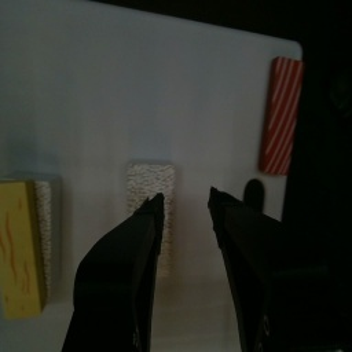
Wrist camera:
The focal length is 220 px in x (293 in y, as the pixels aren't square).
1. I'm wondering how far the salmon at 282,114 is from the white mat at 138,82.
138 millimetres
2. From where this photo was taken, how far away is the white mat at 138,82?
189 millimetres
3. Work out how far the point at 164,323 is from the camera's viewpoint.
219 millimetres
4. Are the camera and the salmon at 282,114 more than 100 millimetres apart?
yes
